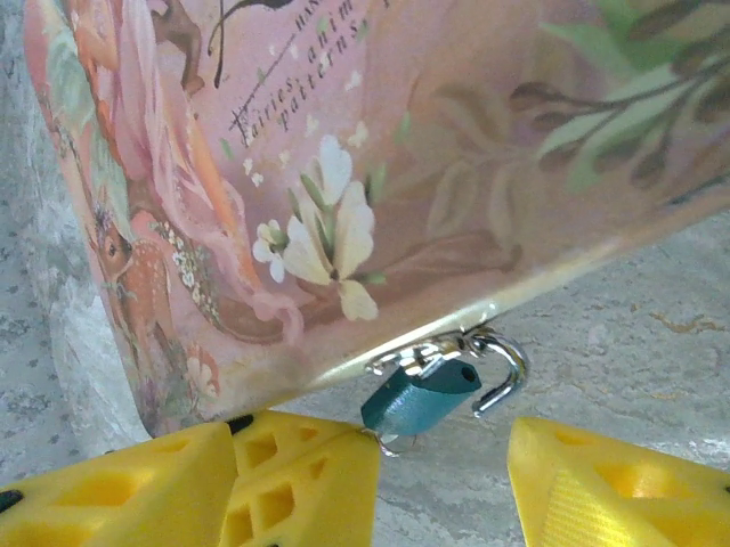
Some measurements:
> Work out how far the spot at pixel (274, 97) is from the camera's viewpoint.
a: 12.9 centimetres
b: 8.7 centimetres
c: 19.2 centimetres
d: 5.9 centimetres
b
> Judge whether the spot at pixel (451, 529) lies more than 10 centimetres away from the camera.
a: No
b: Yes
b
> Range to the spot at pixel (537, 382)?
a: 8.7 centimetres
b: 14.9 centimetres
b
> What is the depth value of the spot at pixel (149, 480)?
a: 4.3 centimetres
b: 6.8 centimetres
b
